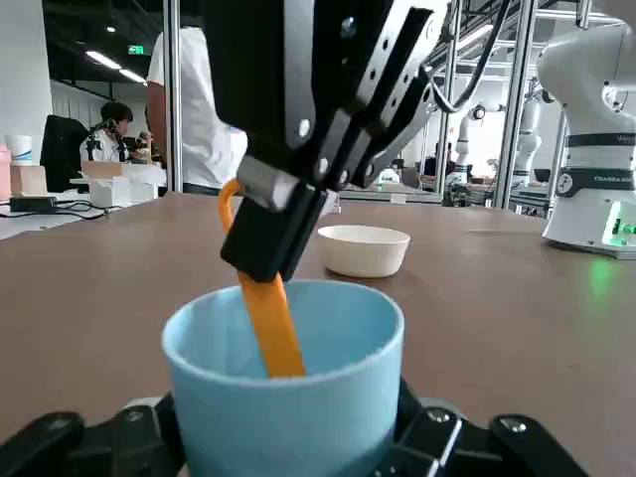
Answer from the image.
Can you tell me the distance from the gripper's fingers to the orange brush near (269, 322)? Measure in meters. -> 0.030m
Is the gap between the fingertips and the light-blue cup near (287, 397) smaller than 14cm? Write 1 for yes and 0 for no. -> 1
